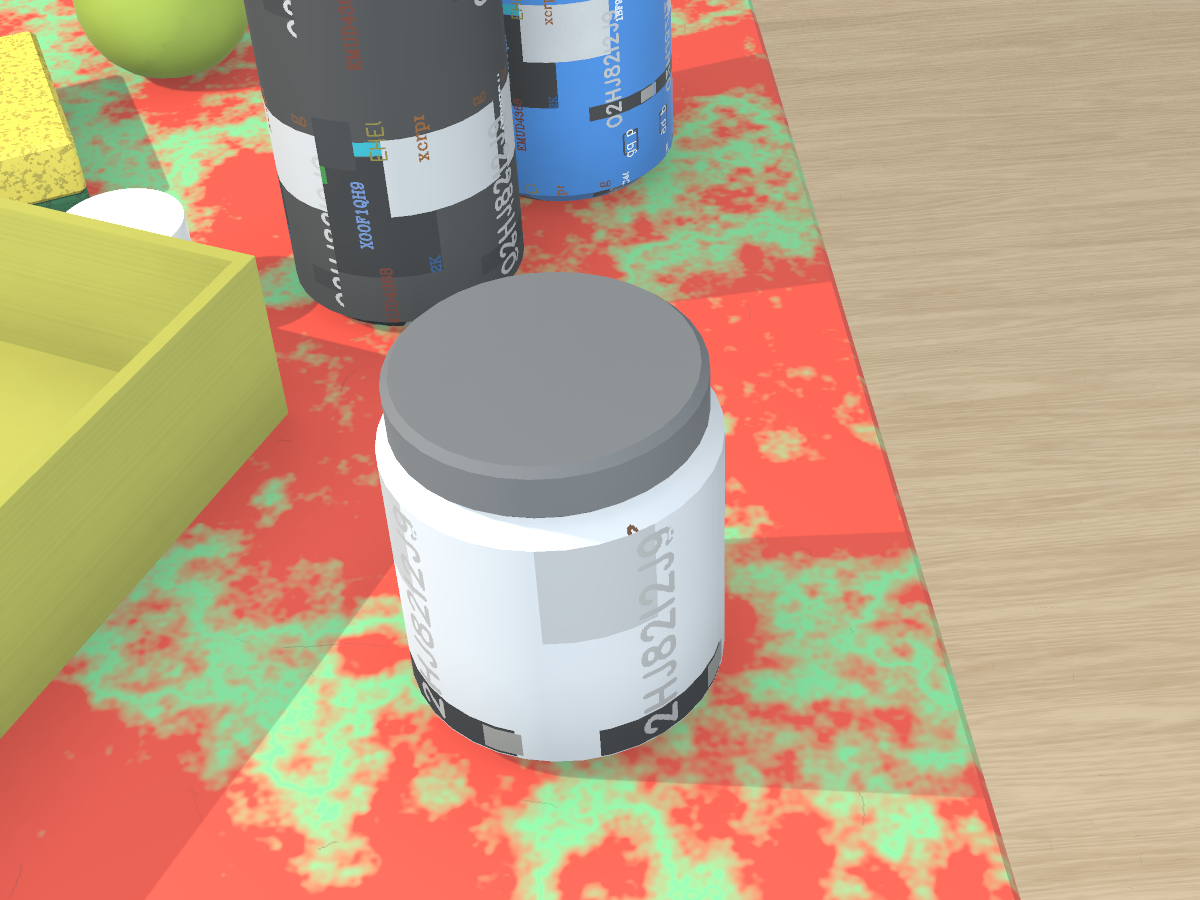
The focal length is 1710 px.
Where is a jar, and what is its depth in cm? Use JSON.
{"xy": [556, 512], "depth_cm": 36.9}
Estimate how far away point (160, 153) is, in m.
0.659
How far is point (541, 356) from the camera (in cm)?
39.1
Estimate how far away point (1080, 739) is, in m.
1.303
